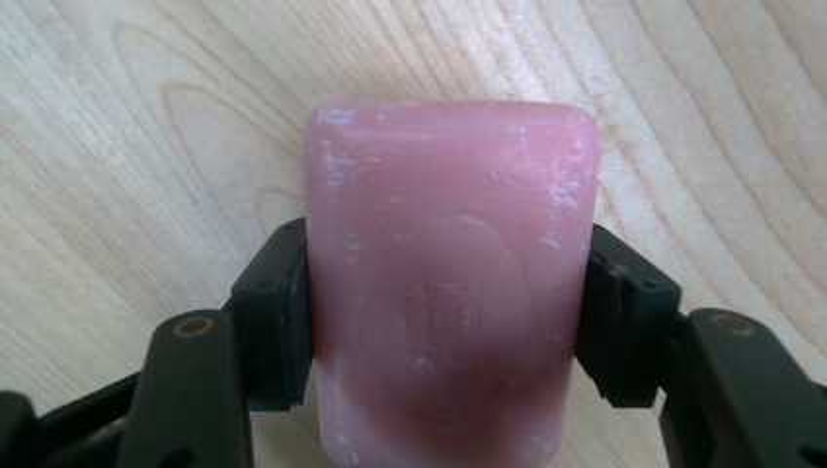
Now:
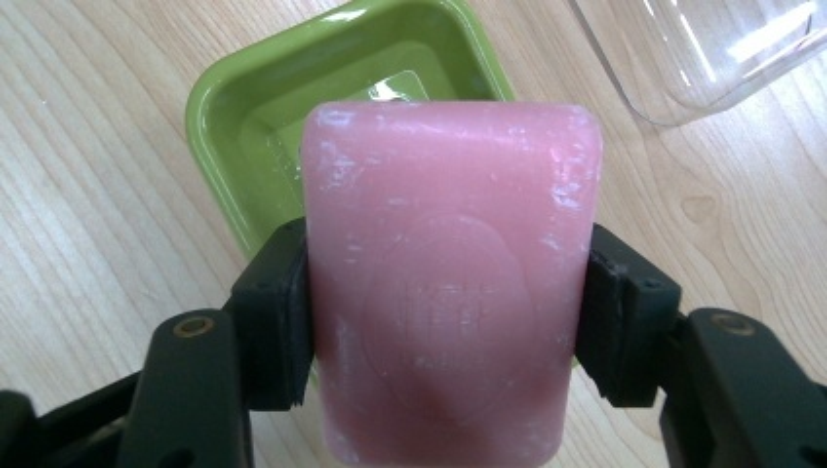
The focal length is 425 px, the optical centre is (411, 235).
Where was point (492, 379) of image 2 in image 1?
moved
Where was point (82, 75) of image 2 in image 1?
out of view
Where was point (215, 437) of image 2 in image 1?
on the gripper
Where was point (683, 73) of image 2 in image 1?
out of view
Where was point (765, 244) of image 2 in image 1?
out of view
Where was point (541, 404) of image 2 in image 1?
moved
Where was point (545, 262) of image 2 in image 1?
moved
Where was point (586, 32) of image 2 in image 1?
out of view
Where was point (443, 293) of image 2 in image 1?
moved
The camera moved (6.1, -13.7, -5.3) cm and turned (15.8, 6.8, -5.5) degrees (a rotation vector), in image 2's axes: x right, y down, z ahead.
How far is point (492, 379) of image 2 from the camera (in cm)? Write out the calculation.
In image 1: it moved, so can't triangulate
Depth ≈ 7.9 cm
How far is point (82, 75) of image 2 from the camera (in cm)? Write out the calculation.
In image 1: out of view, so can't triangulate
Depth ≈ 14.3 cm
